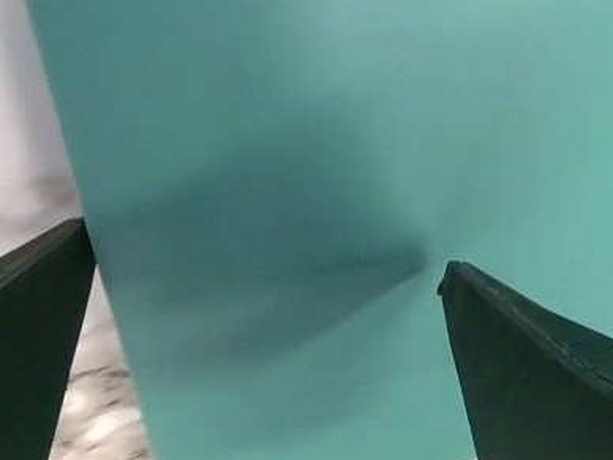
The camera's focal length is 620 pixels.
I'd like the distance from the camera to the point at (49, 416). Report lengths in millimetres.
120mm
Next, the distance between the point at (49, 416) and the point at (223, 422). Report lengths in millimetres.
75mm
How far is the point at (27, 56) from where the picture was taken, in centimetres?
13.2cm
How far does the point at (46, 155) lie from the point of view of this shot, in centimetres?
14.6cm
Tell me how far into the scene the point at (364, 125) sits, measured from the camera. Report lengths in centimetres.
15.1cm
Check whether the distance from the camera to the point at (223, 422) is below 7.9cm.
no
